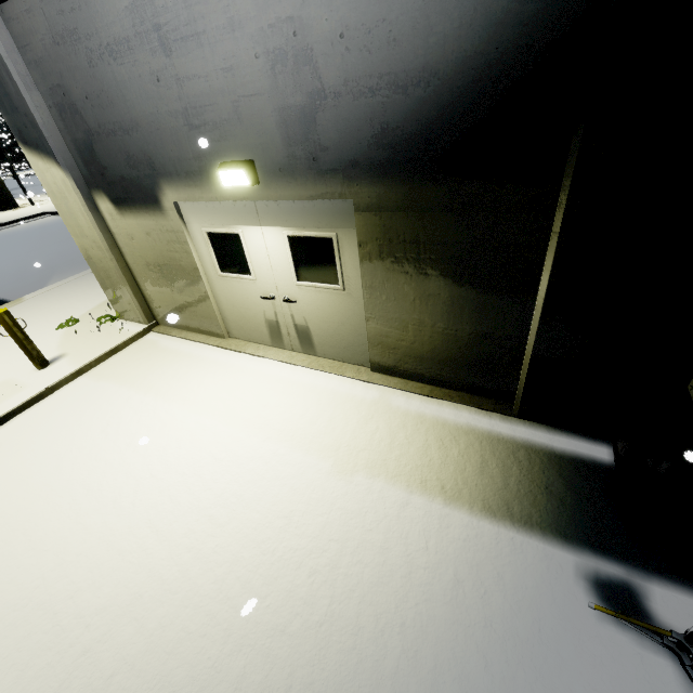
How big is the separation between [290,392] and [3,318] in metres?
4.98

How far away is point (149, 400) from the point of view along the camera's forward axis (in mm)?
5441

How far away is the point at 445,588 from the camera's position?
2.91 meters

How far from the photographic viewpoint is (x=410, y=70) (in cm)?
298

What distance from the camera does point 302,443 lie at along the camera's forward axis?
14.3 feet

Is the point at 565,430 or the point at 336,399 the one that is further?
the point at 336,399

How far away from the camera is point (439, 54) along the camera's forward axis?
2.83 m

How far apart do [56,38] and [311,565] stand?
6984 mm

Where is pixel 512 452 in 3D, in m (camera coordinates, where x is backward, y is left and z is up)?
(-3.90, -1.87, -1.19)

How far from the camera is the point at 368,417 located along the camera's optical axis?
15.0 ft

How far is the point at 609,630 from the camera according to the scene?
2570 millimetres

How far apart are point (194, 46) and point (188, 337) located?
460cm

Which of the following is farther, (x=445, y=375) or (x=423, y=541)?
(x=445, y=375)

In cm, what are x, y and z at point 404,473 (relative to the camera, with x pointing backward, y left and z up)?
(-383, -64, -140)

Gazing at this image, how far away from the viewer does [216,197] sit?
187 inches

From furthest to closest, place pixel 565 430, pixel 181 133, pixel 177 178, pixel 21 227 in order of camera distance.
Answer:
1. pixel 21 227
2. pixel 177 178
3. pixel 181 133
4. pixel 565 430

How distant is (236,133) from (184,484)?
416cm

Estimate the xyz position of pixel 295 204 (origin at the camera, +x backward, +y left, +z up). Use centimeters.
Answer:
(-433, 64, 178)

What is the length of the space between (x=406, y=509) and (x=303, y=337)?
3.10 metres

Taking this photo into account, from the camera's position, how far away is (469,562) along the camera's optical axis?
3051mm

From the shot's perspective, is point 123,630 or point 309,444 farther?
point 309,444

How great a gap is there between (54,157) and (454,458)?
24.3 ft

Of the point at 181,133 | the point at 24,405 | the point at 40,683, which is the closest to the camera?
the point at 40,683
